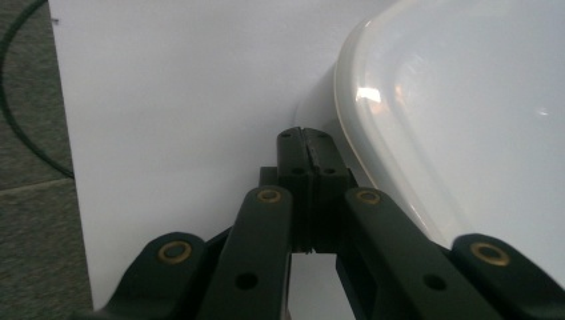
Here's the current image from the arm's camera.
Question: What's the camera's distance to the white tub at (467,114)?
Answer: Roughly 0.172m.

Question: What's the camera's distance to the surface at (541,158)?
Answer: Roughly 0.177m.

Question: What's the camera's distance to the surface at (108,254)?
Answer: Roughly 0.113m.

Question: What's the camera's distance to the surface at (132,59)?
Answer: Roughly 0.124m.

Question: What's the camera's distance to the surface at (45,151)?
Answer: Roughly 0.651m.

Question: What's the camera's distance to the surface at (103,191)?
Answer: Roughly 0.116m.

